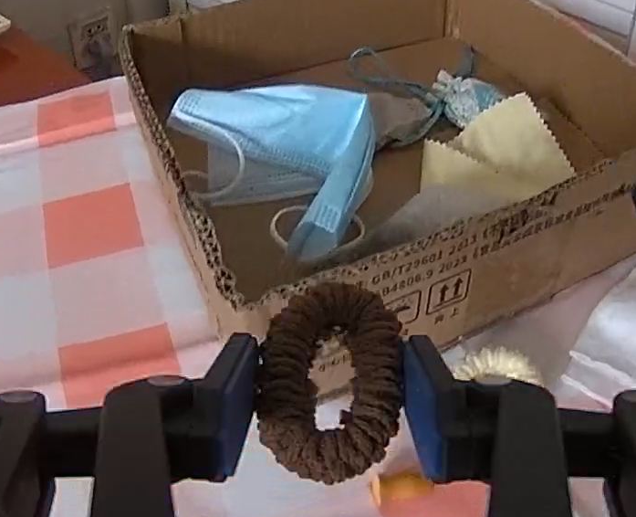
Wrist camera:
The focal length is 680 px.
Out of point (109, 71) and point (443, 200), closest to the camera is point (443, 200).
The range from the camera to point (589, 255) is 12 in.
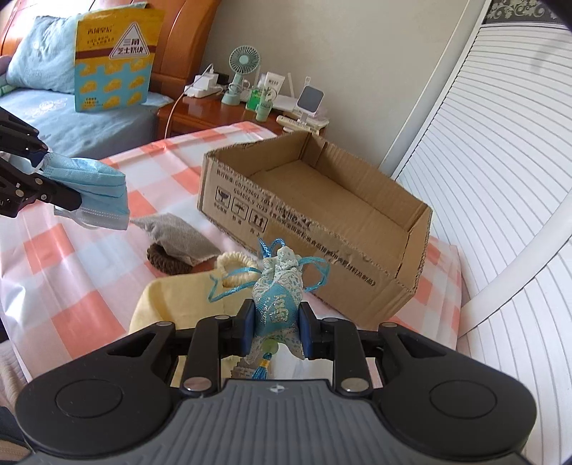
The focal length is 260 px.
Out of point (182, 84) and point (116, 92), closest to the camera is point (116, 92).
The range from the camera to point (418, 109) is 32 in.
